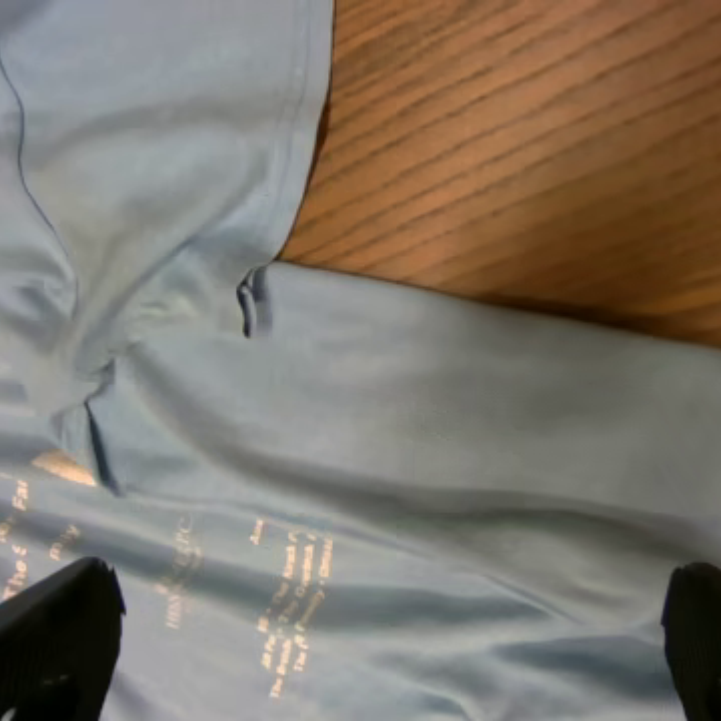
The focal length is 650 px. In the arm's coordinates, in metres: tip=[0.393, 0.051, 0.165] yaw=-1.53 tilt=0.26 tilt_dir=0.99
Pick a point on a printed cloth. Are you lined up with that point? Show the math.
Printed cloth: at (459, 441)
Where the gripper would land: (485, 329)
Offset right in the picture ~ -0.009 m
Offset up in the picture ~ -0.049 m
Picture right, in the arm's axes = (cos(yaw), sin(yaw)) = (cos(-1.53), sin(-1.53)) = (0.041, -0.999)
Picture up, in the arm's axes = (-sin(yaw), cos(yaw)) = (0.999, 0.041)
Move = offset right * picture right + offset up * picture up = -0.009 * (0.041, -0.999) + (-0.049) * (0.999, 0.041) = (-0.049, 0.007) m
New position = tip + move = (0.393, 0.051) + (-0.049, 0.007) = (0.344, 0.058) m
Distance to move = sqrt((-0.049)**2 + 0.007**2) = 0.049 m
Lined up (within 0.02 m)? 0.049 >= 0.02, so no
